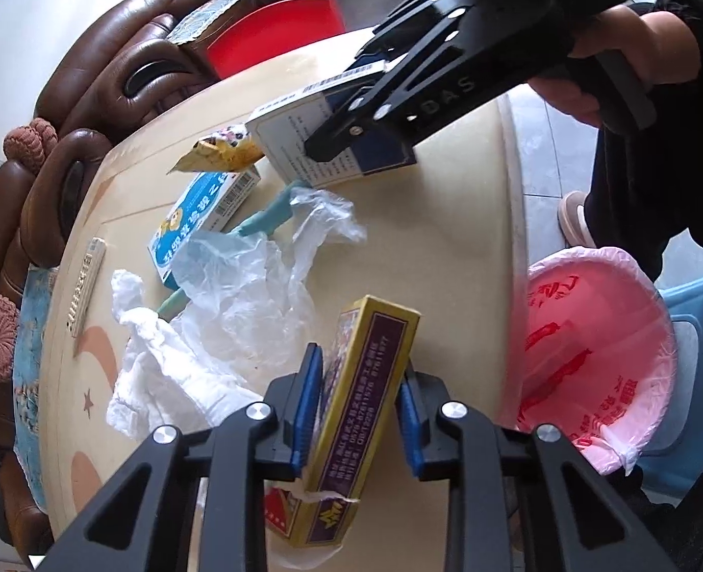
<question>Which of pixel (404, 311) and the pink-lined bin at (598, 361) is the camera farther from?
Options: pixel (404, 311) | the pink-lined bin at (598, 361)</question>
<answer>the pink-lined bin at (598, 361)</answer>
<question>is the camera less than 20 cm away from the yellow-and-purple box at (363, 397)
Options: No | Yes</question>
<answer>Yes</answer>
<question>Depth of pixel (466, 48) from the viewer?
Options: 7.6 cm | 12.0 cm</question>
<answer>7.6 cm</answer>
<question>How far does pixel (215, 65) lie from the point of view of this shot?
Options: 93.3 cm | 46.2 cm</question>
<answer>46.2 cm</answer>
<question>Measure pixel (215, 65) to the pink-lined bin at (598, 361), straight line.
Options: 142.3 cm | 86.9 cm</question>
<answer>86.9 cm</answer>
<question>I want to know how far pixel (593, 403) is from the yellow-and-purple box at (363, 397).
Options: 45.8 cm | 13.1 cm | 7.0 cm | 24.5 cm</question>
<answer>45.8 cm</answer>
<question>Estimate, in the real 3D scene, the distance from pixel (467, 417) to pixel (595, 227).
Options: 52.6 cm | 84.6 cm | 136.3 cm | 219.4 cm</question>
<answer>52.6 cm</answer>
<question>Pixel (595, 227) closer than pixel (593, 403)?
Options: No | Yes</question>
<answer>No</answer>
